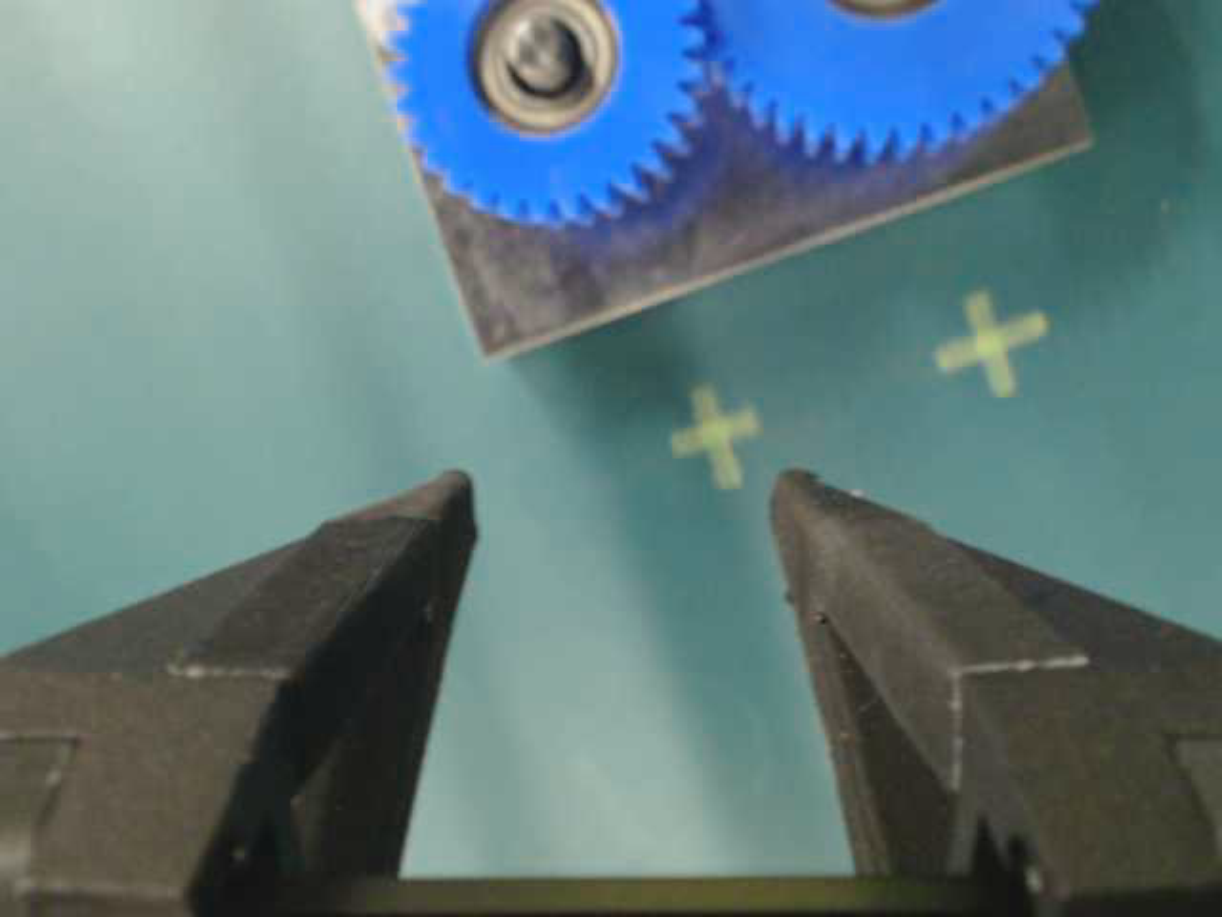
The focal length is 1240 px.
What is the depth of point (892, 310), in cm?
30.1
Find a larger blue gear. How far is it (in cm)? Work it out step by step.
Position in the image: (821, 71)
Edge pixels: (728, 81), (1043, 81)
Size in pixels = 1043 - 728 = 315 px
Real size ≈ 5.9 cm
Depth = focal length × real size / size in pixels = 1240 × 5.9 / 315 = 23.2 cm
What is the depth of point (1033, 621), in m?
0.099
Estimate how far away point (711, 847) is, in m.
0.321
